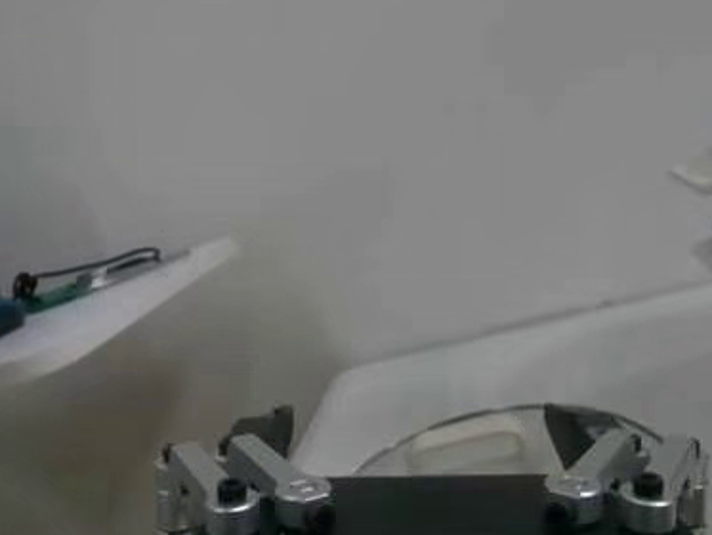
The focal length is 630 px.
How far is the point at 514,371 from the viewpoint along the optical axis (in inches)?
25.50

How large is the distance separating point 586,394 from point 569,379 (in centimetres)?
3.8

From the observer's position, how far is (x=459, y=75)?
2.321ft

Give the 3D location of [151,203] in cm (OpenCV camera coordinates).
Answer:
(-26.7, -8.4, 83.6)

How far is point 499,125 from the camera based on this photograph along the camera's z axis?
71.2 centimetres

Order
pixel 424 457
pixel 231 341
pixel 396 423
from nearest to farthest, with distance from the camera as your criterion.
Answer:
pixel 424 457 < pixel 396 423 < pixel 231 341

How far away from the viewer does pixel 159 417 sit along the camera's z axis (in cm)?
92.8

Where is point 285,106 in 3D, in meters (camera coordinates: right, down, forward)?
(-0.084, -0.194, 0.762)

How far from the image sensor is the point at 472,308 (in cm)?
77.8

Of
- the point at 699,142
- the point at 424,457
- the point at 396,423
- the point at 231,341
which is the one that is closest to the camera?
the point at 424,457

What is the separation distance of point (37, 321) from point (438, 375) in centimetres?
40.0

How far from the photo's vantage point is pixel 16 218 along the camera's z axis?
0.888 metres

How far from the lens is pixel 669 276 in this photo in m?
0.715

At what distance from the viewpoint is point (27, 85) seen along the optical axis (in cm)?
83.0

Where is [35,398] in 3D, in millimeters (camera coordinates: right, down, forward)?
(-486, 198, 972)

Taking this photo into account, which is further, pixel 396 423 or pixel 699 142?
pixel 699 142

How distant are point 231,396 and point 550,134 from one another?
0.549 metres

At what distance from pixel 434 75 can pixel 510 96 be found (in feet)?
0.295

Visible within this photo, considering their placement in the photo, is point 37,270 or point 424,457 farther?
point 37,270

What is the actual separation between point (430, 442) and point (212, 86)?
49.9 cm

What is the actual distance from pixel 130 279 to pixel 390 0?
41.3 cm

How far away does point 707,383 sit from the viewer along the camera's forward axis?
50.9cm

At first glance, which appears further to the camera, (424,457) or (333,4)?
(333,4)
